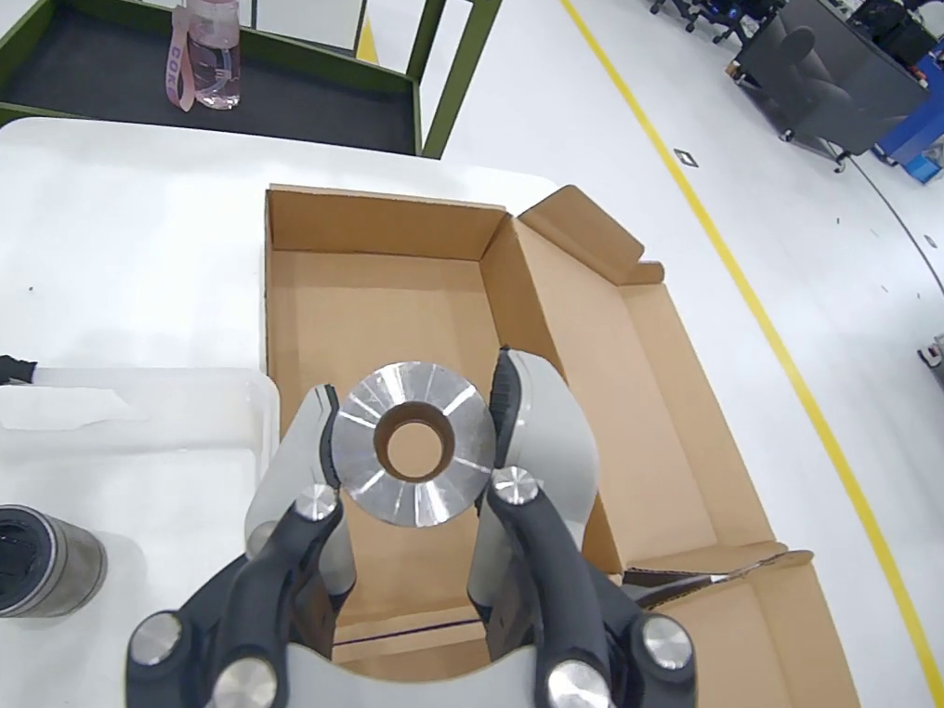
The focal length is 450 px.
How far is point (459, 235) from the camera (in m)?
0.421
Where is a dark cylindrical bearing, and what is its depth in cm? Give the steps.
Pixel: (15, 560)
Edge pixels: (23, 506), (23, 616)
Apparent size = 616 − 506 = 110 px
True size ≈ 5.2 cm
Depth = focal length × true size / apparent size = 450 × 5.2 / 110 = 21.3 cm
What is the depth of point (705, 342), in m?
1.455
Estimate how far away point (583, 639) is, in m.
0.063
